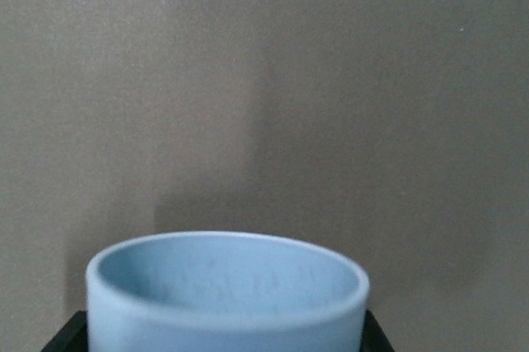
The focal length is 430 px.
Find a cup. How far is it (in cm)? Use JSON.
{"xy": [226, 333], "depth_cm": 9.3}
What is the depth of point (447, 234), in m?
0.168
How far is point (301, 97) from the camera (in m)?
0.167
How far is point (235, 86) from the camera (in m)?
0.166
